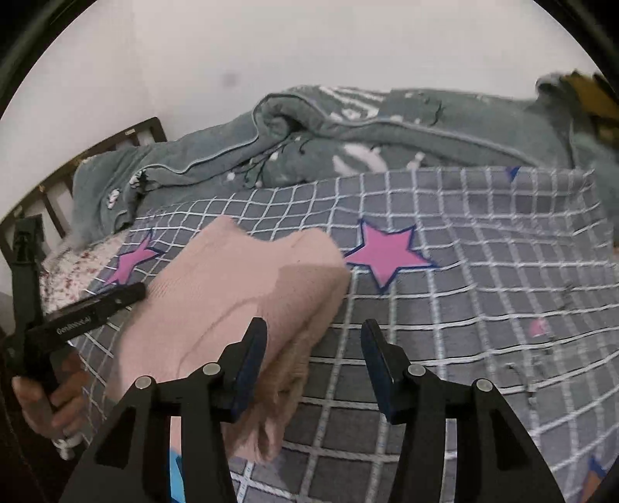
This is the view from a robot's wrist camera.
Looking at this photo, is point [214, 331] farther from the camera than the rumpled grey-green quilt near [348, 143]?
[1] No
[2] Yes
1

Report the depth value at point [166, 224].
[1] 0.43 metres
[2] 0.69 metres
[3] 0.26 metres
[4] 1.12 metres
1

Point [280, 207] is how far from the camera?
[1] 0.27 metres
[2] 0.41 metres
2

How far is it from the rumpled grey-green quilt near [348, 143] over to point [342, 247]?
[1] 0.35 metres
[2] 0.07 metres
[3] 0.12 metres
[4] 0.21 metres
4

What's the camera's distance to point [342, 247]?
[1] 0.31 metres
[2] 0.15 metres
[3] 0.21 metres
1

